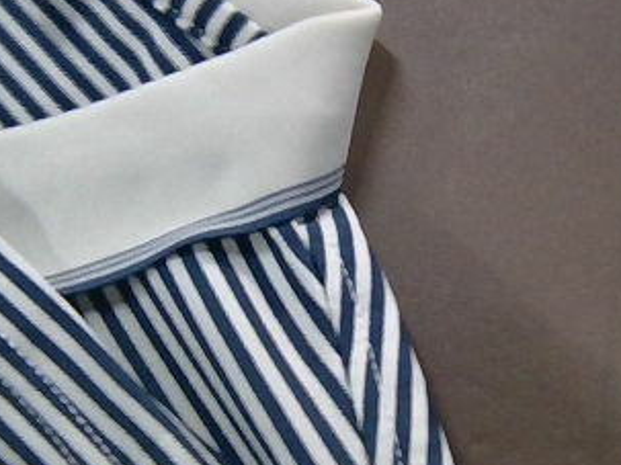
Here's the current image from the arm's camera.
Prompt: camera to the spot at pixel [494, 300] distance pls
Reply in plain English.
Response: Roughly 0.20 m.

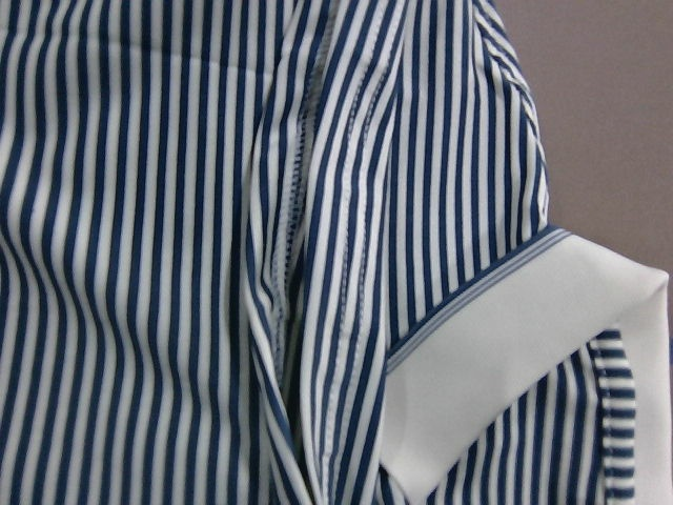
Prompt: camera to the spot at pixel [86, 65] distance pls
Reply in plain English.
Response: Roughly 0.16 m.

